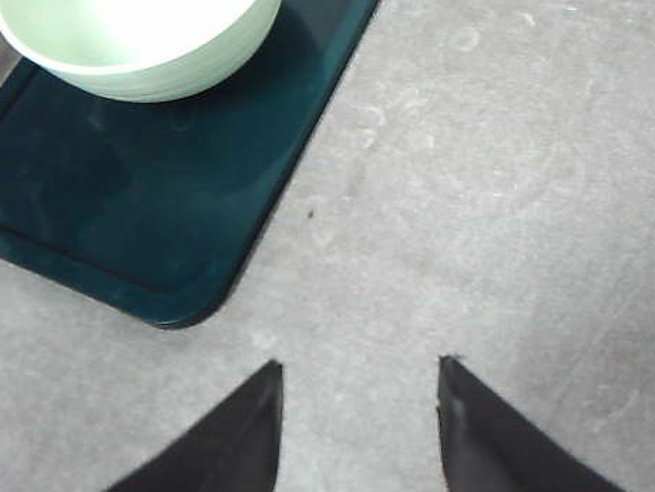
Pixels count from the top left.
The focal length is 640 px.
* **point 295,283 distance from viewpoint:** 11.0 inches
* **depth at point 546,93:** 11.5 inches
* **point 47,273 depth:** 11.5 inches
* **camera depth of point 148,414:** 10.6 inches
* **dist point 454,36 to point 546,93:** 2.1 inches
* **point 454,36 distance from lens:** 12.3 inches
